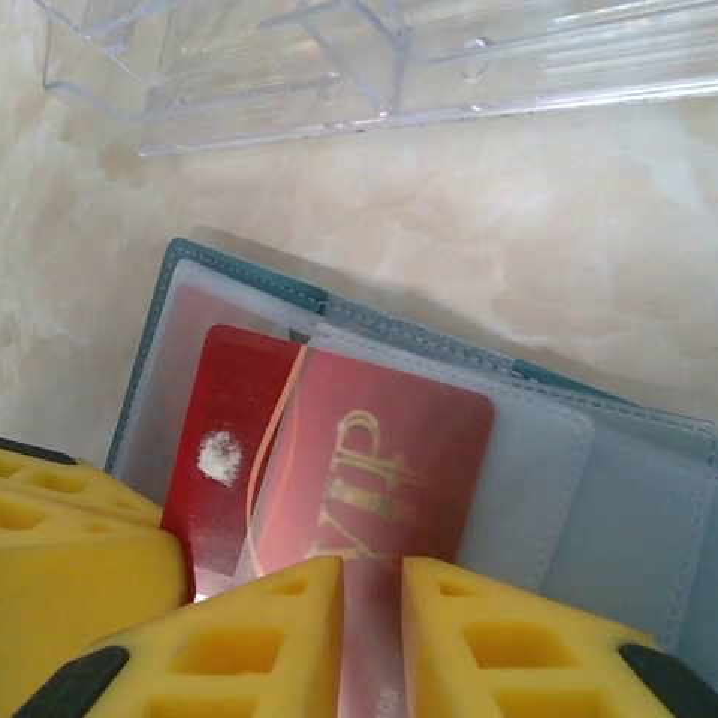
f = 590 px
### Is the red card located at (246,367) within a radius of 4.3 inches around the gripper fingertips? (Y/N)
Y

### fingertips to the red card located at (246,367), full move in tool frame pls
1.0 inches left, then 1.0 inches up, then 1.0 inches forward

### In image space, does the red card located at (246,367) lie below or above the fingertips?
above

